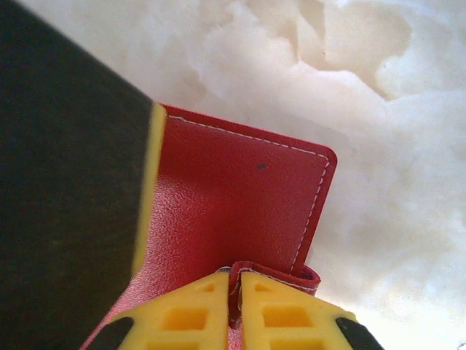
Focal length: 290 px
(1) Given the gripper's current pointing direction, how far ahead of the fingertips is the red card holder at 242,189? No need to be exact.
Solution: around 2 centimeters
